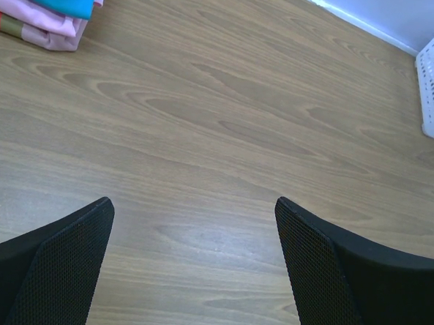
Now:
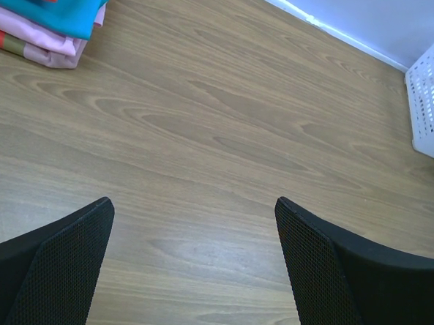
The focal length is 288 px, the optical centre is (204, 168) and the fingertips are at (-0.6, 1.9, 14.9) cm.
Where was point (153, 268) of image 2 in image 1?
[160, 254]
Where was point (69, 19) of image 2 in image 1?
out of view
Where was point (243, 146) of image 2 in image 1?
[249, 131]
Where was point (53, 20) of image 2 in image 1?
out of view
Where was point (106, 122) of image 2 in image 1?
[109, 106]
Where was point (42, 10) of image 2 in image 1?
out of view
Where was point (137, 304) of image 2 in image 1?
[144, 290]
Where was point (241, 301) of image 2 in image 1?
[249, 287]
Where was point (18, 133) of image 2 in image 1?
[19, 118]
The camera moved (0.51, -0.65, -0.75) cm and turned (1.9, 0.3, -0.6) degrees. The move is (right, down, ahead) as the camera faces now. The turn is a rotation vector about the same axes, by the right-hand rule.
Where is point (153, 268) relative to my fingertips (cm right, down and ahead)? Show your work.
Same point in image 1: (160, 254)
Lens distortion: small
Without the rotation = (160, 254) rotated by (-1.9, -0.3, 0.6) degrees = (157, 264)
Shift in x = 157 − 153 = 4 px, too small to triangulate
Depth by eye ≈ 30.1 cm
Right of the camera = (x − centre x) × depth ÷ focal length = (153 − 204) × 30.1 ÷ 288 = -5.3 cm
Down from the camera = (y − centre y) × depth ÷ focal length = (268 − 168) × 30.1 ÷ 288 = 10.5 cm
Offset = (right, down, depth) − fingertips = (-5.3, 10.5, 30.1) − (-0.6, 1.9, 14.9) = (-4.7, 8.6, 15.2) cm
Between the fingers? no
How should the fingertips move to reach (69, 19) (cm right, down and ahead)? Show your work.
Same point in image 1: out of view, so can't triangulate
Depth by eye ≈ 28.6 cm
Right of the camera ≈ -13.7 cm
Down from the camera ≈ -15.1 cm
Offset = (right, down, depth) − fingertips = (-13.7, -15.1, 28.6) − (-0.6, 1.9, 14.9) = (-13.1, -17.0, 13.7) cm
Between the fingers? no
